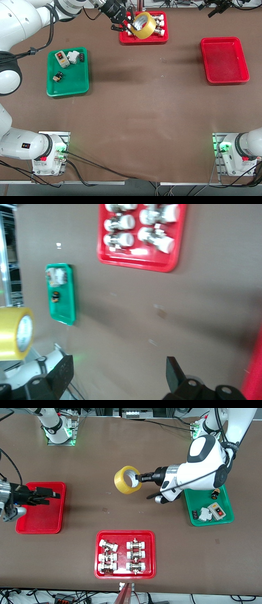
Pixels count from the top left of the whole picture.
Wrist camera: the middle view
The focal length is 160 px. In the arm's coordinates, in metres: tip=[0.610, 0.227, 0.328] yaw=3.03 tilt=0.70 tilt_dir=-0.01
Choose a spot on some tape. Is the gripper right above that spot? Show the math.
Tape: pixel (14, 332)
Spot straight below the gripper: (207, 306)
Offset right in the picture ≈ -0.214 m
Offset up in the picture ≈ -0.009 m
Picture right, in the arm's axes = (cos(yaw), sin(yaw)) = (cos(3.03), sin(3.03)) = (-0.994, 0.111)
Picture up, in the arm's axes = (-sin(yaw), cos(yaw)) = (-0.111, -0.994)
Move = offset right × picture right + offset up × picture up = -0.214 × (-0.994, 0.111) + (-0.009) × (-0.111, -0.994) = (0.214, -0.015) m
New position = tip + move = (0.610, 0.227) + (0.214, -0.015) = (0.824, 0.212) m
Distance to move = √(0.214² + (-0.015)²) = 0.215 m
Lined up (within 0.02 m)? 0.215 ≥ 0.02, so no
